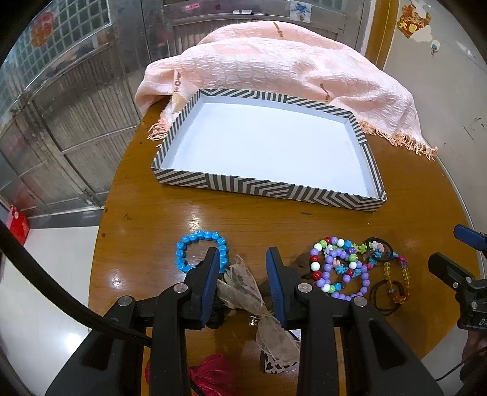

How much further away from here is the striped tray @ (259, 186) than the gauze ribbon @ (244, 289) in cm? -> by 6.7 centimeters
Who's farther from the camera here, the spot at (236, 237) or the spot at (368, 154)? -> The spot at (368, 154), it's more distant.
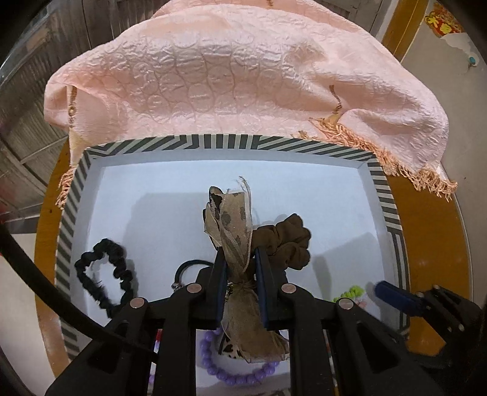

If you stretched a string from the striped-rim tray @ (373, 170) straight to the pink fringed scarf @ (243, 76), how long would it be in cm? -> The distance is about 18.6 centimeters.
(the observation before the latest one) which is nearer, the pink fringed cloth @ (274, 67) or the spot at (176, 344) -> That's the spot at (176, 344).
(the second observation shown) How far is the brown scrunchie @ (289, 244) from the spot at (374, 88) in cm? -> Just about 24.6 centimeters.
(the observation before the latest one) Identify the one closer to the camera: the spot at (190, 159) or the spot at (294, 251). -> Looks like the spot at (294, 251).
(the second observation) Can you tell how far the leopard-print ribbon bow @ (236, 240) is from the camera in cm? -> I'd estimate 11.3 centimeters.
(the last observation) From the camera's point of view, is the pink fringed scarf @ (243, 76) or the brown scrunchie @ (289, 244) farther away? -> Farther: the pink fringed scarf
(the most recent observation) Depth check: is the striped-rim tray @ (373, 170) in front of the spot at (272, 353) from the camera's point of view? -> No.
